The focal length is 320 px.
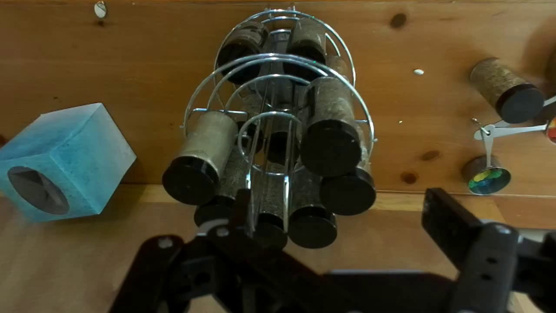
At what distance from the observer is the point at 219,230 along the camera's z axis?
0.116m

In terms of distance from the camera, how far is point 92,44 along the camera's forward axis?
0.430 meters

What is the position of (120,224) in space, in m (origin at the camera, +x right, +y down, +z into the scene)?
(-0.256, 0.106, 0.514)

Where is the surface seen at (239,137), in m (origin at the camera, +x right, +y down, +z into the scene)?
(-0.037, -0.020, 0.295)

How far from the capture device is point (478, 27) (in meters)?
0.387

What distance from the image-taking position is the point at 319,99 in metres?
0.243

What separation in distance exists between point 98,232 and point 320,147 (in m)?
0.441

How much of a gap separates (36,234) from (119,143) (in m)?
0.194

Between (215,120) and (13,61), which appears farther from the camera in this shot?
(13,61)

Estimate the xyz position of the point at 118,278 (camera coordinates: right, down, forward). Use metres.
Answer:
(-0.225, 0.167, 0.445)

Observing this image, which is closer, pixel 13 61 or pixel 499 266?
pixel 499 266

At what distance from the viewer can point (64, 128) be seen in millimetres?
438

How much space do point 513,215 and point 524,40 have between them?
321 millimetres

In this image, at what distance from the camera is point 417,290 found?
89 millimetres

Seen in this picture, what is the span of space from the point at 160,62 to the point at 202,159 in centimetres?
26.7

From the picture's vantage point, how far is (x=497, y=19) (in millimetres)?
381

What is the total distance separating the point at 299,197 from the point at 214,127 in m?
0.096

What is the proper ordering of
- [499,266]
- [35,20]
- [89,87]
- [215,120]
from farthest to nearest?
[89,87], [35,20], [215,120], [499,266]

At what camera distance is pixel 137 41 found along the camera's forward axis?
0.424 meters

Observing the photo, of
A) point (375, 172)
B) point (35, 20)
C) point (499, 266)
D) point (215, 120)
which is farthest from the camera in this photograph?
point (375, 172)

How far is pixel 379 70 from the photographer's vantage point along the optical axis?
42.8cm

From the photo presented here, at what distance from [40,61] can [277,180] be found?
1.320 ft

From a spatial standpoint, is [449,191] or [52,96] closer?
[52,96]
